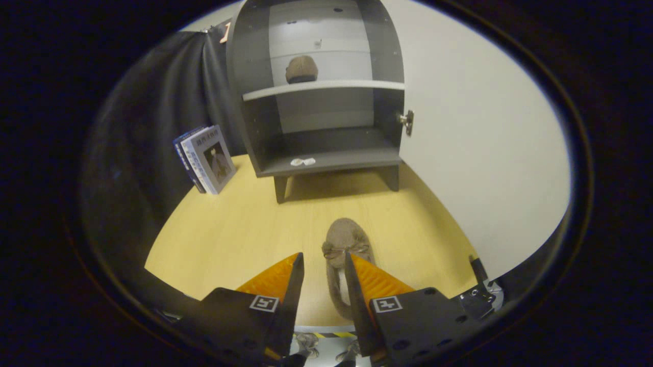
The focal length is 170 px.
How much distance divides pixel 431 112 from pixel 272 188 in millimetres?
477

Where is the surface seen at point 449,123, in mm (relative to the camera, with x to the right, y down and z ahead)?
(175, -113, 181)

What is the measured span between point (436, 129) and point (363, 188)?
0.927 ft

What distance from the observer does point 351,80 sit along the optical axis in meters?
0.243

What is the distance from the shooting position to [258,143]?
35.2cm

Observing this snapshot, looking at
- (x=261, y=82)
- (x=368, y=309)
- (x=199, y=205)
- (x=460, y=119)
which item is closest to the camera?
(x=368, y=309)

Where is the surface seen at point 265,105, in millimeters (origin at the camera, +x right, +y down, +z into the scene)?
(-182, -271, 386)

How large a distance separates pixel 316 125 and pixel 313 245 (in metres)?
0.510

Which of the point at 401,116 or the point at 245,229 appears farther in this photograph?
the point at 245,229

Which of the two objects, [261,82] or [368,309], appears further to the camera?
[261,82]

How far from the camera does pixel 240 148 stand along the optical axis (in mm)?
870

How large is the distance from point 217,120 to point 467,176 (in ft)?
3.724

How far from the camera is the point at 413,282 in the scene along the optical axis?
23.3 cm

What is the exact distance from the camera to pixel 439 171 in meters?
0.234

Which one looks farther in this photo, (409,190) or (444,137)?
(409,190)

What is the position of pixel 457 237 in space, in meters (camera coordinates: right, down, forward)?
(0.291, 0.125, 0.288)

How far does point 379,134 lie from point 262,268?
0.549 meters

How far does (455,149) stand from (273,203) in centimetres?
44.0

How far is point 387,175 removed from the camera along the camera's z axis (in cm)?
45.7

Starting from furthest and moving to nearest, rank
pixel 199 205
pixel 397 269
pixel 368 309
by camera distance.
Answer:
pixel 199 205, pixel 397 269, pixel 368 309

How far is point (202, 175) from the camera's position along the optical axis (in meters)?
0.445

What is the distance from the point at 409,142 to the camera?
309mm

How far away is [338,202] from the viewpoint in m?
0.426
